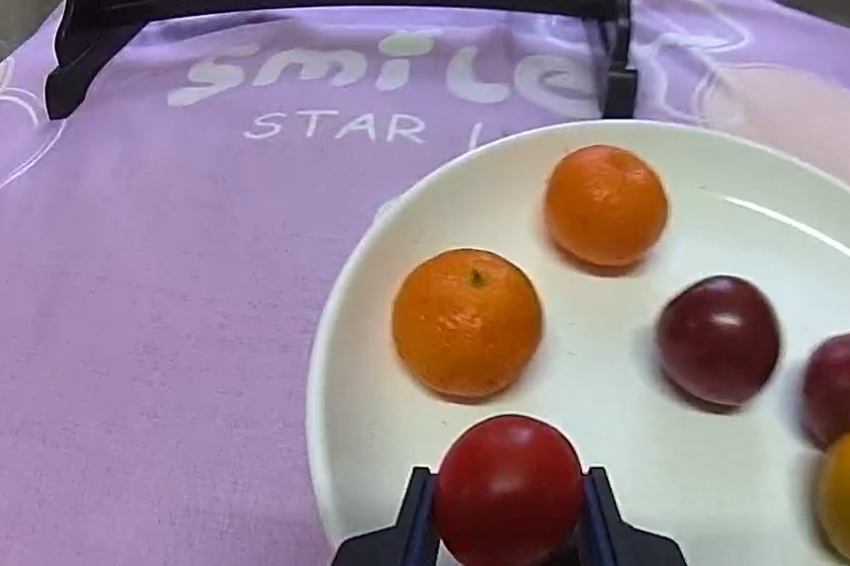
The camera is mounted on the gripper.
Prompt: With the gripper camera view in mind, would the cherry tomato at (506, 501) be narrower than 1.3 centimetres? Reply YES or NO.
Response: NO

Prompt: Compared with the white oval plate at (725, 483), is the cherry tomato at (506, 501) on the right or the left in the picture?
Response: left

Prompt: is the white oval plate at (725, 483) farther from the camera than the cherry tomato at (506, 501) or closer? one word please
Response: farther

